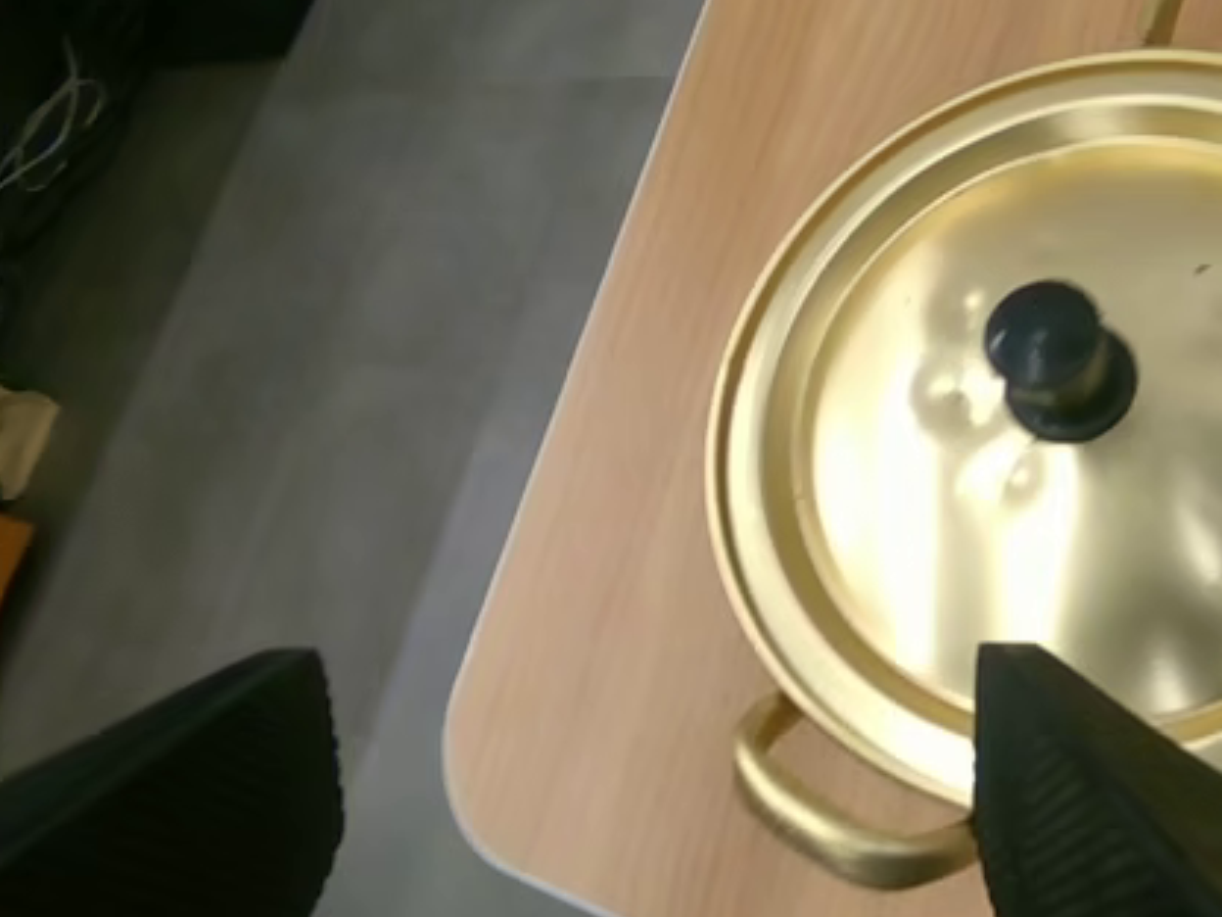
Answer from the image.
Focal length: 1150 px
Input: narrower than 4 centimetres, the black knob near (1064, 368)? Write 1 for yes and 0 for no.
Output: 1
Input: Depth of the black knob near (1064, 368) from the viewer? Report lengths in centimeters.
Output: 21.5 centimetres.
